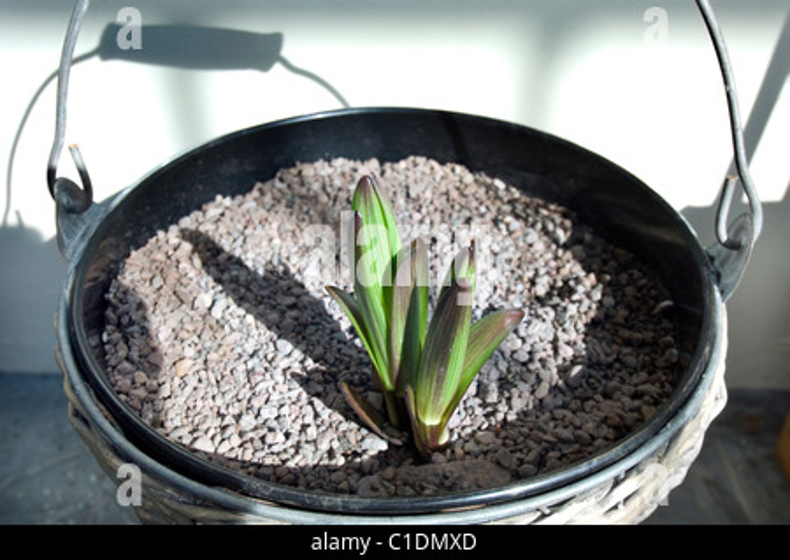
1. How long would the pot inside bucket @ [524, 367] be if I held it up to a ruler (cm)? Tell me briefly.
It's 26.8cm long.
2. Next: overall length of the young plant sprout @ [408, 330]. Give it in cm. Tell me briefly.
Looks like 9.7cm.
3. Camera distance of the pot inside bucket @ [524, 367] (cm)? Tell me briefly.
That's 45.8cm.
